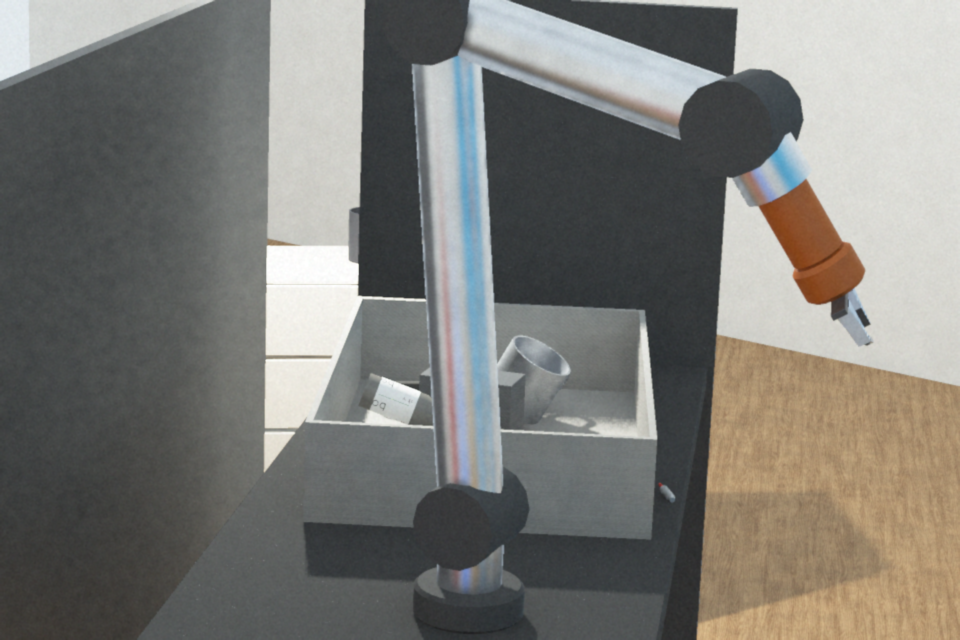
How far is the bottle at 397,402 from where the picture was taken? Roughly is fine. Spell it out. two hundred seventy-seven centimetres
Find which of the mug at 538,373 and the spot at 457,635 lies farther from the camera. the mug at 538,373
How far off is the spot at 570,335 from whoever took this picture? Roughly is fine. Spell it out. three hundred sixteen centimetres
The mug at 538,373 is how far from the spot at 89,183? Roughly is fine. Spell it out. seventy-one centimetres
